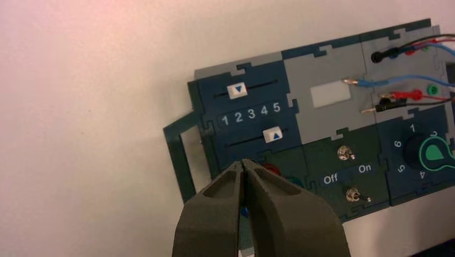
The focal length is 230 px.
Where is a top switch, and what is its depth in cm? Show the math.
Pixel: (237, 92)
Edges: (228, 93), (245, 88)
Apparent size = √((245 - 228)² + (93 - 88)²) = 18 px
True size ≈ 1.8 cm
Distance from the camera = focal length · true size / apparent size = 230 · 1.8 / 18 = 23.0 cm
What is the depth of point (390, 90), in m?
0.28
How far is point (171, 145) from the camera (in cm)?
24.8
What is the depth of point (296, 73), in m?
0.26
